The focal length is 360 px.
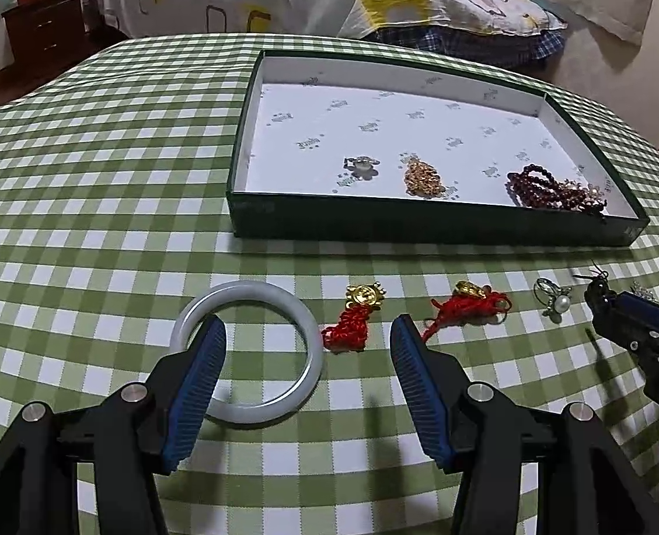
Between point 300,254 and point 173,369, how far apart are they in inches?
4.71

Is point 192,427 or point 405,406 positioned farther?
point 405,406

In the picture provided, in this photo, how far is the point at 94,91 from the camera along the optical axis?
29.1 centimetres

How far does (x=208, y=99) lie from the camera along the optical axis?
0.29 metres

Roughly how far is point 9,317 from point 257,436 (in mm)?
156

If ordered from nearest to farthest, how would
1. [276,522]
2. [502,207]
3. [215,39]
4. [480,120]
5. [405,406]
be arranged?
[276,522], [405,406], [502,207], [480,120], [215,39]

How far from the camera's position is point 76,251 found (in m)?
0.18

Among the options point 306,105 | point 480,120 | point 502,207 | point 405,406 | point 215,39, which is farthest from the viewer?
point 215,39

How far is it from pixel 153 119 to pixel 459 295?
10.75 inches

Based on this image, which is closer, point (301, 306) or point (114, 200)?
point (301, 306)

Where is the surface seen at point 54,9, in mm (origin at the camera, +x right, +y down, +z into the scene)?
(-1428, -1309, 1079)

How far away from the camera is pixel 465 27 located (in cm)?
68.6

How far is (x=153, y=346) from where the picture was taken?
154 mm

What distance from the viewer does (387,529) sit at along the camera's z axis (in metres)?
0.12

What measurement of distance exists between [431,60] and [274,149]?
1.210ft

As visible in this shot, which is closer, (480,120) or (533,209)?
(533,209)

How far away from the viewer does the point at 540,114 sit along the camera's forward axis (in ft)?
1.15

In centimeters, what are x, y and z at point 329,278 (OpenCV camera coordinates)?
(0.0, 0.6, 19.1)

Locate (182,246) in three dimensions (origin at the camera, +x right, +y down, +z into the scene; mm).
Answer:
(-83, -11, 191)

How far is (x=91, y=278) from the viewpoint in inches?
6.66

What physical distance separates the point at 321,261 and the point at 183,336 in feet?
0.28

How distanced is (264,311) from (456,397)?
0.11 metres

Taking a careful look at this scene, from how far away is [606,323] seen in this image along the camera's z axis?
0.580 ft
